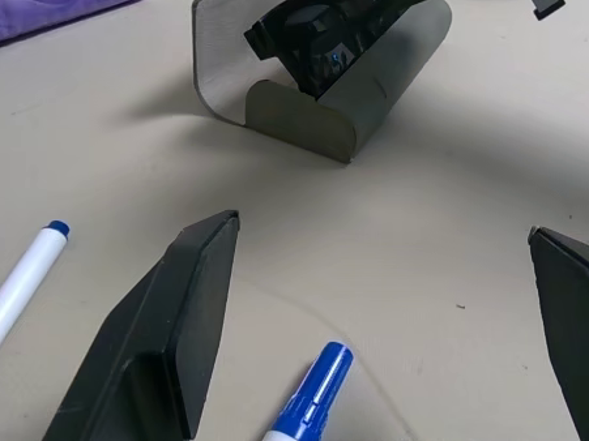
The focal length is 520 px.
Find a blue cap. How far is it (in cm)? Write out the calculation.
Pixel: (303, 420)
Edges: (300, 383), (333, 400)
Size in pixels = √((333 - 300)² + (400 - 383)²) = 37 px
True size ≈ 1.0 cm
Depth = focal length × true size / size in pixels = 520 × 1.0 / 37 = 14.1 cm
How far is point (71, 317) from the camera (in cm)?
16.6
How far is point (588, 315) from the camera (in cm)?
9.6
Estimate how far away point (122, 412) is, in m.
0.07
